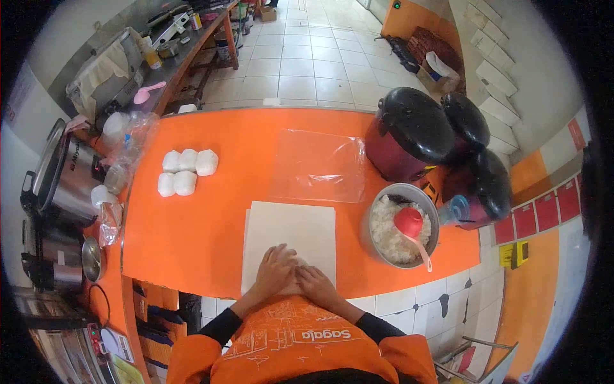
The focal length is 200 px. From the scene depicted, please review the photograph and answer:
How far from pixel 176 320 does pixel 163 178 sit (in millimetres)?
1066

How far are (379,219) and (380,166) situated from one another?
0.573ft

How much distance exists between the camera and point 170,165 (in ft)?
1.85

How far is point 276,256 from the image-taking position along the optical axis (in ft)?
1.52

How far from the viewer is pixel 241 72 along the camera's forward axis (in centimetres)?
184.3

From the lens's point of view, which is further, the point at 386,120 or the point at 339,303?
the point at 386,120

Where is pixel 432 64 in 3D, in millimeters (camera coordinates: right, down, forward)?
(1885, -1746, 1787)

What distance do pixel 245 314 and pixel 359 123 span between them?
74.0 cm

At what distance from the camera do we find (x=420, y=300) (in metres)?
1.20

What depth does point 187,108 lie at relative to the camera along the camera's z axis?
703 millimetres

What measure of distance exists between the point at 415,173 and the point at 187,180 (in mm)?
709

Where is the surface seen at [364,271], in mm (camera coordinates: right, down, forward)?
(206, 242, 534)

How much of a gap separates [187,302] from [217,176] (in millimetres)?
1064

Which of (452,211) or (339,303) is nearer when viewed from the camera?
(339,303)

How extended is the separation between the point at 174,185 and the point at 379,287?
0.73 meters

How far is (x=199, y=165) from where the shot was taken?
0.58 metres

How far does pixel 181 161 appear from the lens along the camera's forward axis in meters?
0.57

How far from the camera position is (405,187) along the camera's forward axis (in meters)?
0.51

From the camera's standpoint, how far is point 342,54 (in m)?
2.11

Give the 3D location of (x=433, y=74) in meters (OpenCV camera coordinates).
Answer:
(1.893, -1.596, 1.844)
